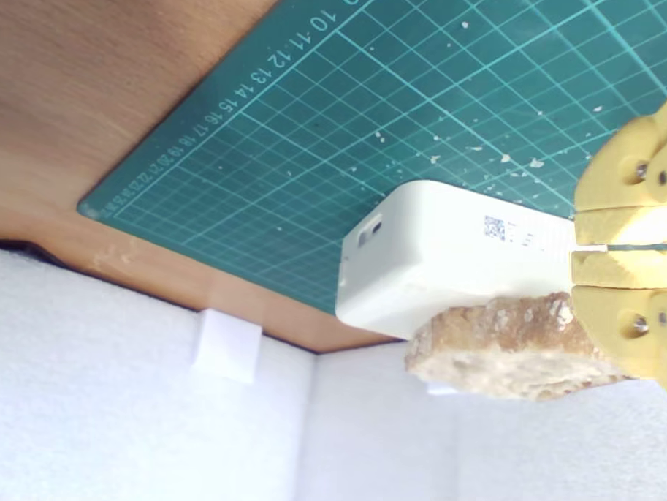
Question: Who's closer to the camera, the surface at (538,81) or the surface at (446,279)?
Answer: surface at (538,81)

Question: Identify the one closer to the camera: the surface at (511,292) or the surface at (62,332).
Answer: surface at (511,292)

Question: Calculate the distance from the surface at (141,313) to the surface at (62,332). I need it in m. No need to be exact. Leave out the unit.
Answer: 0.08

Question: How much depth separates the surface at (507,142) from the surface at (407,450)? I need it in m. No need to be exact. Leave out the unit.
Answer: 0.27

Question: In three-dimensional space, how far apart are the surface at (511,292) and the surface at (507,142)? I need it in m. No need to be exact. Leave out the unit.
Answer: 0.08

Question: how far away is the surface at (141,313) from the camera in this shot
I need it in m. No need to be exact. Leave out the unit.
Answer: 0.56

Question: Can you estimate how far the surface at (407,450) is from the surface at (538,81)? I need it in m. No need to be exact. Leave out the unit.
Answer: 0.41

